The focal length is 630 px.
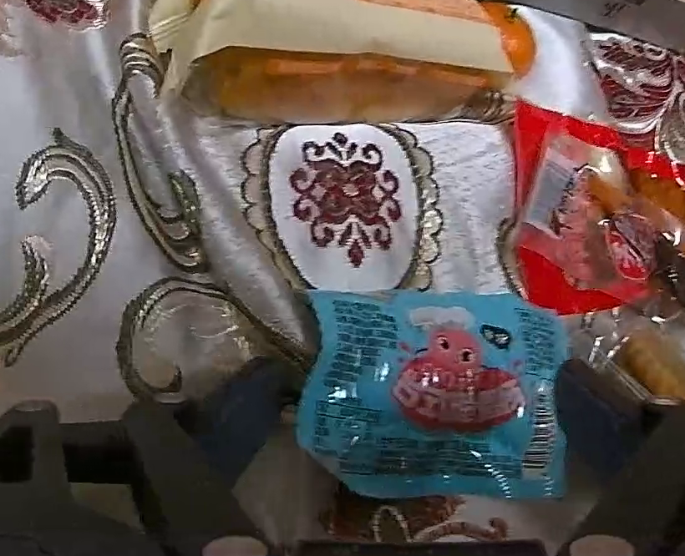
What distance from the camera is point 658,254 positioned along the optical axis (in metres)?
0.225

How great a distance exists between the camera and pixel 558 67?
0.249m

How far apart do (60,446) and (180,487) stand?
23 millimetres

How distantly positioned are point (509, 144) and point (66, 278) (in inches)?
6.04

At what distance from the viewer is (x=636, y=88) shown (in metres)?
0.259

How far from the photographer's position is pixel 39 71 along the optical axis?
15.5cm

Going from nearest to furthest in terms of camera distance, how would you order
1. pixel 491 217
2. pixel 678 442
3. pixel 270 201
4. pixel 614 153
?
pixel 678 442 < pixel 270 201 < pixel 491 217 < pixel 614 153

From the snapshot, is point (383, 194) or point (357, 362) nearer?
point (357, 362)

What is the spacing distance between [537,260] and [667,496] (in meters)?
0.143

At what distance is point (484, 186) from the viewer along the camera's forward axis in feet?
0.676

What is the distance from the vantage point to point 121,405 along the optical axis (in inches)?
5.78

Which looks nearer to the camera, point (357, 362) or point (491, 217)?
point (357, 362)

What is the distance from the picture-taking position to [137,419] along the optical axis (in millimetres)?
96

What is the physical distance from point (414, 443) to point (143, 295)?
0.267 feet

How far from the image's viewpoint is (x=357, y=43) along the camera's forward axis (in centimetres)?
17.8

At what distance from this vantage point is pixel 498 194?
0.207 metres

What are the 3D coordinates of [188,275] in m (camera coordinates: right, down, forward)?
(-0.042, 0.000, 0.166)

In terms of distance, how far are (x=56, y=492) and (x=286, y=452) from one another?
0.291 feet

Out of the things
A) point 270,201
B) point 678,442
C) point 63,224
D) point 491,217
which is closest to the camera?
point 678,442

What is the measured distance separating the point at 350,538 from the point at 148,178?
11.0cm

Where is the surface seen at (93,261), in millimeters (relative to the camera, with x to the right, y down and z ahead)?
(-65, -3, 154)

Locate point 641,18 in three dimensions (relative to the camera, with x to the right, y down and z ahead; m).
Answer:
(0.142, -0.124, 0.258)

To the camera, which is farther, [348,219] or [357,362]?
[348,219]
